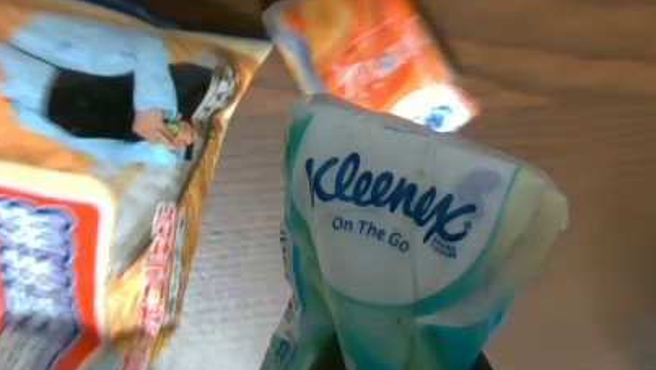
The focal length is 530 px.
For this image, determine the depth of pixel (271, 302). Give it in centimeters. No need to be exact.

The depth is 24 cm.

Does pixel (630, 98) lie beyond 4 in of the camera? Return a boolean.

true

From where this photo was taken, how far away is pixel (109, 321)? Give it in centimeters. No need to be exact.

17 cm.

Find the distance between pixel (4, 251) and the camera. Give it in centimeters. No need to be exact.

17 cm, roughly.

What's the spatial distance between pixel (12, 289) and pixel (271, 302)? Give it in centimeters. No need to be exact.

Straight line: 10 cm.

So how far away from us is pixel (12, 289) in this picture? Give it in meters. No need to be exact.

The camera is 0.18 m from pixel (12, 289).

